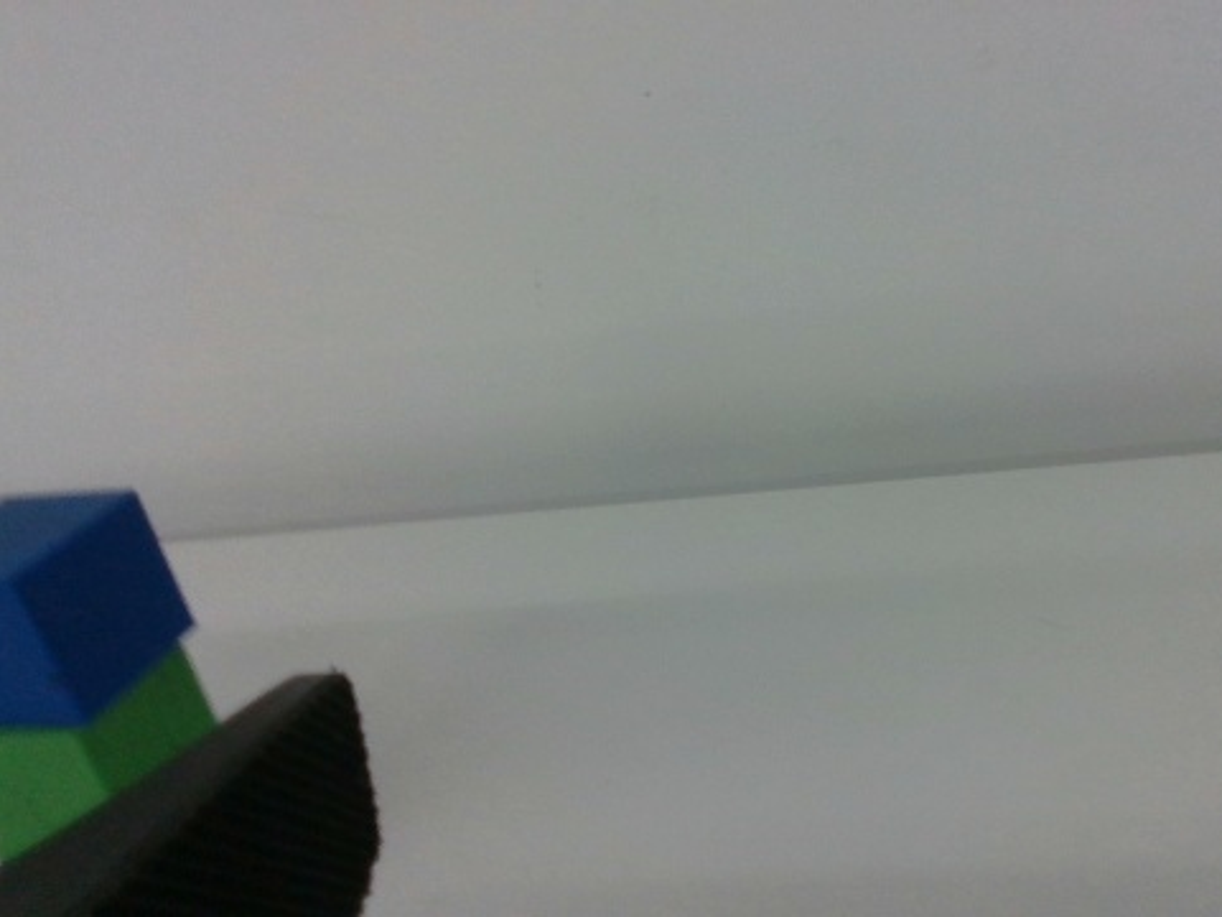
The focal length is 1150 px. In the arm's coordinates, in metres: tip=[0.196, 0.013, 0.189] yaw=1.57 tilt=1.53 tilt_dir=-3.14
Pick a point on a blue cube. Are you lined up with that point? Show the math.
Blue cube: pixel (59, 607)
Going straight down, the gripper lands: below the picture
Error right in the picture ≈ -0.211 m
Error up in the picture ≈ 0.180 m
Picture right, in the arm's axes = (cos(yaw), sin(yaw)) = (cos(1.57), sin(1.57)) = (0.001, 1.000)
Picture up, in the arm's axes = (-sin(yaw), cos(yaw)) = (-1.000, 0.001)
Move = error right × picture right + error up × picture up = -0.211 × (0.001, 1.000) + 0.180 × (-1.000, 0.001) = (-0.180, -0.211) m
New position = tip + move = (0.196, 0.013) + (-0.180, -0.211) = (0.016, -0.198) m
Distance to move = √((-0.180)² + (-0.211)²) = 0.277 m
Lined up (within 0.02 m)? 0.277 ≥ 0.02, so no
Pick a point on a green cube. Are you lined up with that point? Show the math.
Green cube: pixel (85, 750)
Going straight down, the gripper lands: below the picture
Error right in the picture ≈ -0.214 m
Error up in the picture ≈ 0.171 m
Picture right, in the arm's axes = (cos(yaw), sin(yaw)) = (cos(1.57), sin(1.57)) = (0.001, 1.000)
Picture up, in the arm's axes = (-sin(yaw), cos(yaw)) = (-1.000, 0.001)
Move = error right × picture right + error up × picture up = -0.214 × (0.001, 1.000) + 0.171 × (-1.000, 0.001) = (-0.171, -0.214) m
New position = tip + move = (0.196, 0.013) + (-0.171, -0.214) = (0.025, -0.201) m
Distance to move = √((-0.171)² + (-0.214)²) = 0.274 m
Lined up (within 0.02 m)? 0.274 ≥ 0.02, so no
